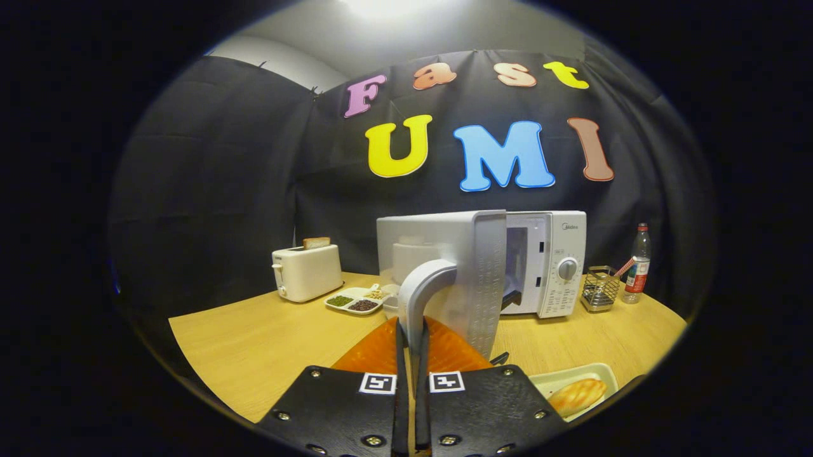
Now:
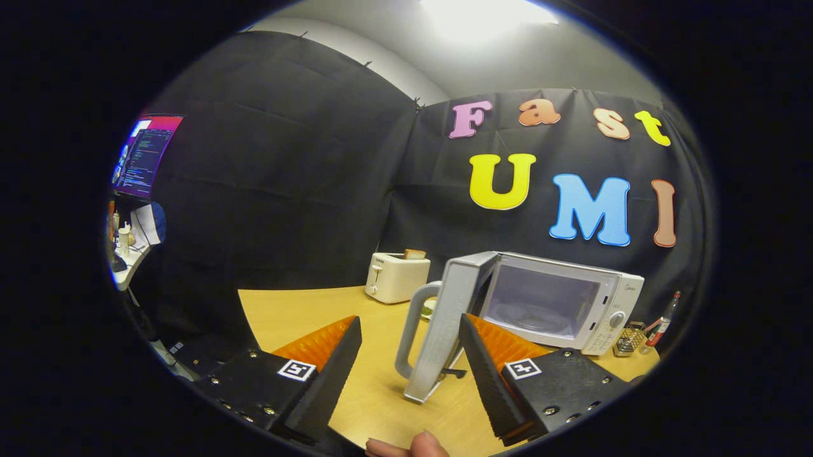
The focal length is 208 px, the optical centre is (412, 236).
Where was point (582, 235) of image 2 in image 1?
[497, 183]
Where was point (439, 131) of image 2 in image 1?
[334, 113]
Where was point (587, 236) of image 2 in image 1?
[503, 183]
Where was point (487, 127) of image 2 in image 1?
[381, 99]
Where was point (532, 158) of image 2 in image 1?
[428, 118]
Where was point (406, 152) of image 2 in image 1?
[303, 141]
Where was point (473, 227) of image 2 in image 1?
[381, 200]
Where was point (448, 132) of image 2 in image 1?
[343, 113]
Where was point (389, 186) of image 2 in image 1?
[291, 180]
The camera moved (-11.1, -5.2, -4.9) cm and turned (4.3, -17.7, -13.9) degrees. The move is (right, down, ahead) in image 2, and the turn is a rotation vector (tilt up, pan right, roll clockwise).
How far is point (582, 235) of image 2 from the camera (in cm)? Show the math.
Match in image 1: (497, 183)
Lens distortion: too large to triangulate
Depth ≈ 56.8 cm
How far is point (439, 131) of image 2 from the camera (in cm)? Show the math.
Match in image 1: (334, 113)
Lens distortion: too large to triangulate
Depth ≈ 109.9 cm
